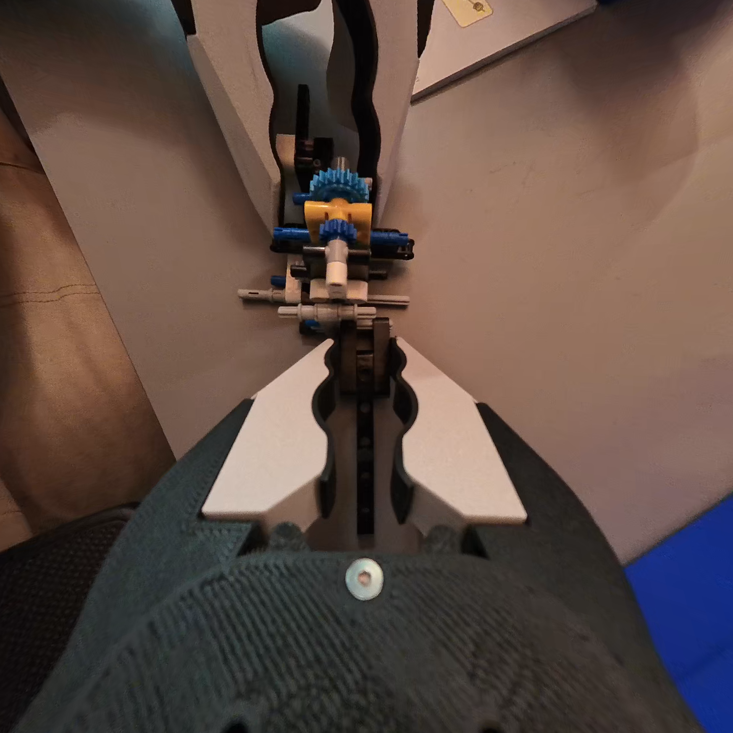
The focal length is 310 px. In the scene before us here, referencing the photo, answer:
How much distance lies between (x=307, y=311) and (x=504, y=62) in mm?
195

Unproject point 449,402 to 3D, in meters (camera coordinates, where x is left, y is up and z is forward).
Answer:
(-0.025, -0.011, 0.093)

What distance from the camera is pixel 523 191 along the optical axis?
0.17 m

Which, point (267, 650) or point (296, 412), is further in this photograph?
point (296, 412)

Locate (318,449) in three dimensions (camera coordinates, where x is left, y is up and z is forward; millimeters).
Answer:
(12, -21, 77)

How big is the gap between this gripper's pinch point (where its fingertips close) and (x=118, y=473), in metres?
0.20

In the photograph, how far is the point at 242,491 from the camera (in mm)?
67

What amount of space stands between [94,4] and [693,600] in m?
0.41

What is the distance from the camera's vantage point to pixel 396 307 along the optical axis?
0.16 m

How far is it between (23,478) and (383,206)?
0.27 meters

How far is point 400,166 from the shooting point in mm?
171

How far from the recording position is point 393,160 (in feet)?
0.45

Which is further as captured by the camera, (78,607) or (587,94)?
(587,94)

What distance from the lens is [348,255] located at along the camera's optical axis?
0.357ft

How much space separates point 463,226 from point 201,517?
175 millimetres

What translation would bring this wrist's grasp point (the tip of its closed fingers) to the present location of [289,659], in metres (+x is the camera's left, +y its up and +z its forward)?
(0.010, -0.054, -0.111)

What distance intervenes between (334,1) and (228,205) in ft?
0.31

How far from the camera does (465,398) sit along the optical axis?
0.10m

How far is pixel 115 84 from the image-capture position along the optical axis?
6.72 inches

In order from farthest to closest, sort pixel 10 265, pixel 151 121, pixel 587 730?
1. pixel 10 265
2. pixel 151 121
3. pixel 587 730

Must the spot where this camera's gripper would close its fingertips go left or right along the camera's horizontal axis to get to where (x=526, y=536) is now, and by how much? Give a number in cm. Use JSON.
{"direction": "right", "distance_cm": 3.1}

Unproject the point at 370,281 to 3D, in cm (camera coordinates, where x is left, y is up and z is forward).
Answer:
(-0.2, 4.6, 16.5)

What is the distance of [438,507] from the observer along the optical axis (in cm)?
6.7

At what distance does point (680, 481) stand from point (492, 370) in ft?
0.36

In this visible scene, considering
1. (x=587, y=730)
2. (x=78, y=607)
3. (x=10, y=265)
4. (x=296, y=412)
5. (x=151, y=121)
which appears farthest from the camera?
(x=10, y=265)

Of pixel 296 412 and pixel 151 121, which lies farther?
pixel 151 121

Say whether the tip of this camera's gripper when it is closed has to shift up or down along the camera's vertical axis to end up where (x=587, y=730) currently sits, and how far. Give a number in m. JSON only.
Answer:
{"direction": "down", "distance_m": 0.058}
